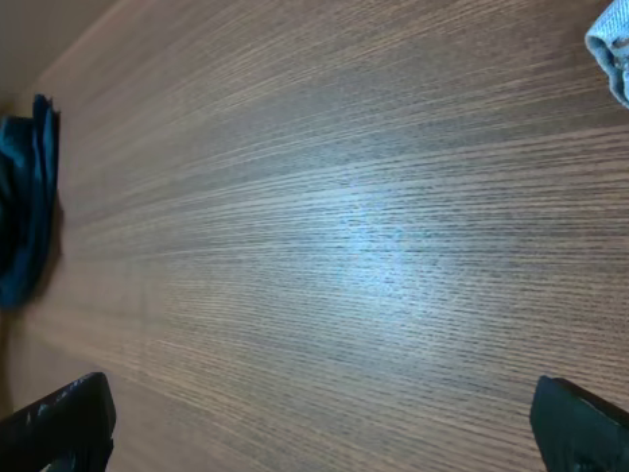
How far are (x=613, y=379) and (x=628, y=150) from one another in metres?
0.076

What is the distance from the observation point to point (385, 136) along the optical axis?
210mm

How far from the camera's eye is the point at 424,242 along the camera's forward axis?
191mm

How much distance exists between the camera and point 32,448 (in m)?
0.070

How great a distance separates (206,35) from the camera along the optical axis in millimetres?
337

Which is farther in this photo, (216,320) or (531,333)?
(216,320)

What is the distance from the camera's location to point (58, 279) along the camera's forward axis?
0.522m

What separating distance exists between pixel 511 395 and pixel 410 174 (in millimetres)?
101

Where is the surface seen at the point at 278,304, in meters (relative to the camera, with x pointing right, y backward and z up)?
(-0.021, -0.253, -0.039)

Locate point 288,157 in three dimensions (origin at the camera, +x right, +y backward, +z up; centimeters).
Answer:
(-1.5, -25.8, 4.6)

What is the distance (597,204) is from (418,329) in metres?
0.085

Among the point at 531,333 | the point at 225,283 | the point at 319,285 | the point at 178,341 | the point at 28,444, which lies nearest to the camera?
the point at 28,444

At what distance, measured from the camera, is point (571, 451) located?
81 mm

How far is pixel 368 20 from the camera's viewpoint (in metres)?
0.225

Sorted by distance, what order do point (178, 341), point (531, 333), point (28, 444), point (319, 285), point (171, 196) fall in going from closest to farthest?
point (28, 444) < point (531, 333) < point (319, 285) < point (178, 341) < point (171, 196)

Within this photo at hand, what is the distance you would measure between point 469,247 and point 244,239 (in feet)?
0.493

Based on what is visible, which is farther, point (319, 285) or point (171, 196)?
point (171, 196)

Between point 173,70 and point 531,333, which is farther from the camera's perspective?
point 173,70

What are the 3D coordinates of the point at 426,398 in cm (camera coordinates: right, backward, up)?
(4.8, -18.3, -6.9)

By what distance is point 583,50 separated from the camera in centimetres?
15.2

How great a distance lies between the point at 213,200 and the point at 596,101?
23.5cm

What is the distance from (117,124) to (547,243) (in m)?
0.418

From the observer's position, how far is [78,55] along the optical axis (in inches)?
21.63
